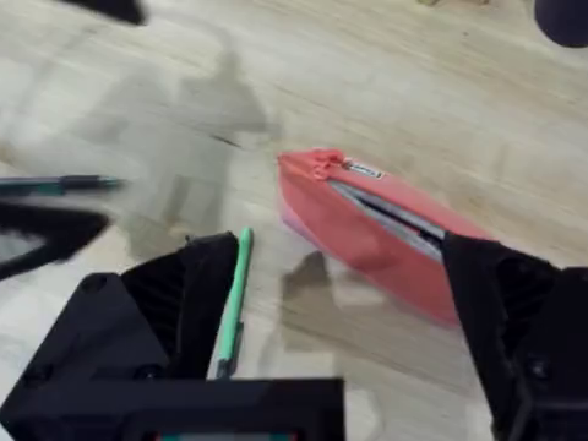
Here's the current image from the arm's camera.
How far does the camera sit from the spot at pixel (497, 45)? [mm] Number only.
407
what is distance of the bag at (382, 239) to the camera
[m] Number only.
0.31
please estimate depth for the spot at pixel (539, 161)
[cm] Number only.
39
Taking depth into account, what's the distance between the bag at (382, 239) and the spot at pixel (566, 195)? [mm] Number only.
200
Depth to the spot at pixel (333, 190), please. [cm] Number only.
31
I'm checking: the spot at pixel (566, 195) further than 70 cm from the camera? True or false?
false
